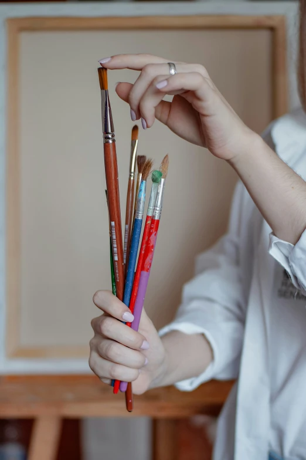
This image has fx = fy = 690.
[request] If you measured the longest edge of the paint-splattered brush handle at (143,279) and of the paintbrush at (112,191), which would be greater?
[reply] paintbrush
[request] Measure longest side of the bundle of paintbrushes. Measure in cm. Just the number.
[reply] 27.7
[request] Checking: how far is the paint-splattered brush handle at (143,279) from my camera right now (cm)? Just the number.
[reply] 56.2
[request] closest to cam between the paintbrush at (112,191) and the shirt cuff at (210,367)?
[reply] paintbrush
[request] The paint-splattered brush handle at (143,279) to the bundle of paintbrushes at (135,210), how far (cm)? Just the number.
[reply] 5.6
